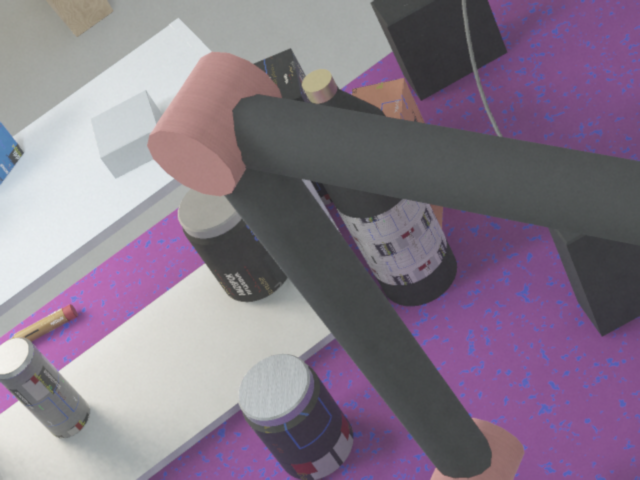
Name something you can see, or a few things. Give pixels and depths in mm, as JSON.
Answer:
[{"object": "jar", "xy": [229, 247], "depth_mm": 1464}, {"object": "marker", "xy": [47, 324], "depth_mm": 1642}]

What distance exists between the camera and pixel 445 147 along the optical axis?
79.4cm

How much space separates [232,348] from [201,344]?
0.04 m

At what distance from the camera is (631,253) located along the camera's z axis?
1277 millimetres

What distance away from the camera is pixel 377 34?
10.605 feet

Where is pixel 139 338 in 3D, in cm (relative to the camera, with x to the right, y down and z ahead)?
(-21.2, 11.6, 157.4)

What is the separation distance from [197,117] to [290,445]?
1.831 ft

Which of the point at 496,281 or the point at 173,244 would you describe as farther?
the point at 173,244

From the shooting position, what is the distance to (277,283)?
5.009ft

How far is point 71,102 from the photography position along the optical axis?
138.7cm

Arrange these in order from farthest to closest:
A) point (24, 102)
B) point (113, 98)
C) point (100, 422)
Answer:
1. point (24, 102)
2. point (100, 422)
3. point (113, 98)

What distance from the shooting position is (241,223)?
1.46 metres

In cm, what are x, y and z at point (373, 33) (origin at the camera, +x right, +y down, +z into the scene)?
(13.0, -50.0, 324.0)

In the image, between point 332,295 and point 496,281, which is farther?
point 496,281

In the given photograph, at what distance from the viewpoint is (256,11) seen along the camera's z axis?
11.401ft

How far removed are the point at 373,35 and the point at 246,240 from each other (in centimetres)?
184.8

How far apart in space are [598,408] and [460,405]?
264 millimetres

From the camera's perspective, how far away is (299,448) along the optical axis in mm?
1319
